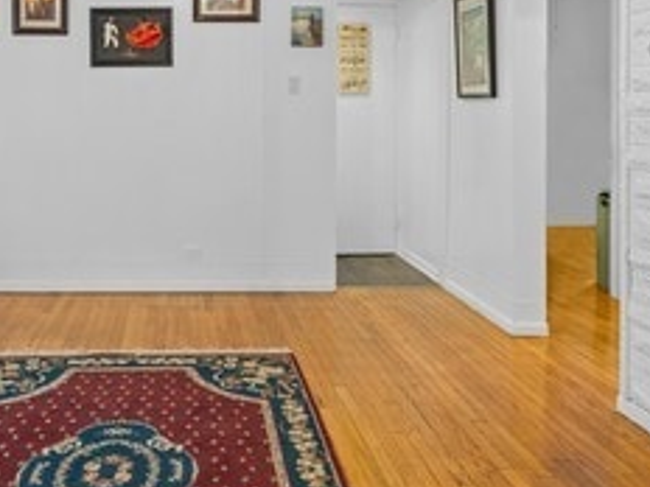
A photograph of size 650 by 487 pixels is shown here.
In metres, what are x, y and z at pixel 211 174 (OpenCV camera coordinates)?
(-0.81, -0.49, 5.24)

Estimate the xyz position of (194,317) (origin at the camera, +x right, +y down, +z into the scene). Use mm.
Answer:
(-823, 426, 4723)

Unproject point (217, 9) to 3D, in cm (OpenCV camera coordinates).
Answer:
(-75, -162, 503)

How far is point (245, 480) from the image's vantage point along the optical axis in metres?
2.86

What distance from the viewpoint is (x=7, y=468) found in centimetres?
279

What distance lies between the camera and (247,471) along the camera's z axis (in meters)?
2.92

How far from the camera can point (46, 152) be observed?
16.4 ft

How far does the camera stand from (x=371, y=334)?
15.2ft

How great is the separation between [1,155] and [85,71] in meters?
0.82

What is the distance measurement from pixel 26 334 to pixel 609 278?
3.96 meters

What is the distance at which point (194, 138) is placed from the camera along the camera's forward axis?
518 centimetres

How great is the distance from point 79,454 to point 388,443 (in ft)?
3.91

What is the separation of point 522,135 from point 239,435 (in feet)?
8.29

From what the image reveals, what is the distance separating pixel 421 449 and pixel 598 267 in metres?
3.26

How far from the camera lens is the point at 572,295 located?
5829 millimetres

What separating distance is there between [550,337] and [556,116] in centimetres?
401

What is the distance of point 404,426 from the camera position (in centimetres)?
342

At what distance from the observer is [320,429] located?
3.32 metres
